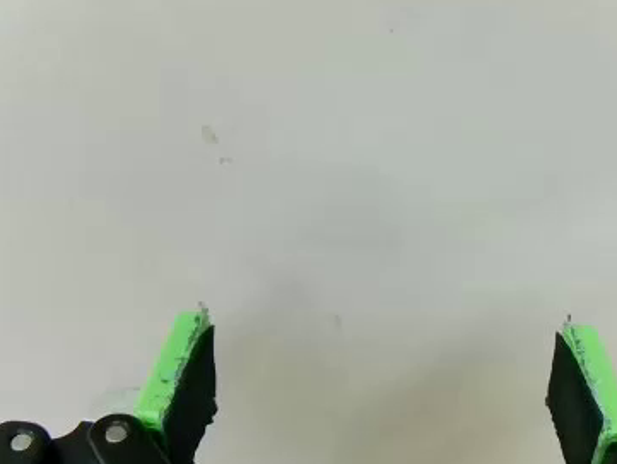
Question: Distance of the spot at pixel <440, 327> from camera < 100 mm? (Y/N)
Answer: N

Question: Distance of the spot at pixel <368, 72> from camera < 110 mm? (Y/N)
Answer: N

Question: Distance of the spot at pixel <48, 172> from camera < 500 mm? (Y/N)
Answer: Y

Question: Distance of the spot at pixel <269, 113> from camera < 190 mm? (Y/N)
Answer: N

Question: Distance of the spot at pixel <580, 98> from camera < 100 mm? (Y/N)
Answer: N

